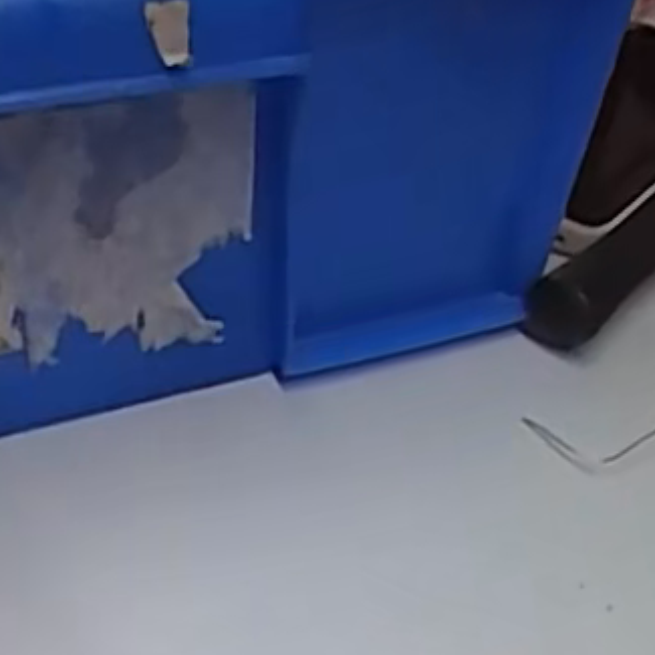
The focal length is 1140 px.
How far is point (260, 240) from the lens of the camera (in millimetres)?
295

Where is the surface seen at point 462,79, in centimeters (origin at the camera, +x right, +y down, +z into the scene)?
(3.3, -6.1, 28.0)

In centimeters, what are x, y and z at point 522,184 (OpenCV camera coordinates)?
(5.5, -4.0, 32.1)

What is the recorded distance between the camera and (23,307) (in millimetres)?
275

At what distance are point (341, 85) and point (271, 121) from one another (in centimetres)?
1.8

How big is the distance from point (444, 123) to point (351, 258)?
48mm

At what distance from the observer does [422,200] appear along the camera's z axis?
0.31m

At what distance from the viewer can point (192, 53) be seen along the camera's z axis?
0.23m

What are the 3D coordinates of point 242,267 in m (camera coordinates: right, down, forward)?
(-0.022, -0.016, 0.298)

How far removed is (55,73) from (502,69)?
116 millimetres

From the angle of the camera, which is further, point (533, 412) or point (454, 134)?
point (533, 412)

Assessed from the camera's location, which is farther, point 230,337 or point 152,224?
point 230,337

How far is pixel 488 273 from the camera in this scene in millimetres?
340

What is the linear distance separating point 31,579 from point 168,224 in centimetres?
9.1

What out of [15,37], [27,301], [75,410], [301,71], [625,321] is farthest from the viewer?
[625,321]

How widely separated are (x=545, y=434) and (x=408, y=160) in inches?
3.46

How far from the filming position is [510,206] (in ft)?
1.06

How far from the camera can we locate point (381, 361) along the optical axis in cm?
33.7

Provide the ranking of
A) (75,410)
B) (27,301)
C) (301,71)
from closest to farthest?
(301,71) < (27,301) < (75,410)

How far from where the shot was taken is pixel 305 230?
300 millimetres

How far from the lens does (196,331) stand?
30.7 centimetres

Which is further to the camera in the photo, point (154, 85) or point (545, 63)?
point (545, 63)

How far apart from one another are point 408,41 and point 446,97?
27 mm
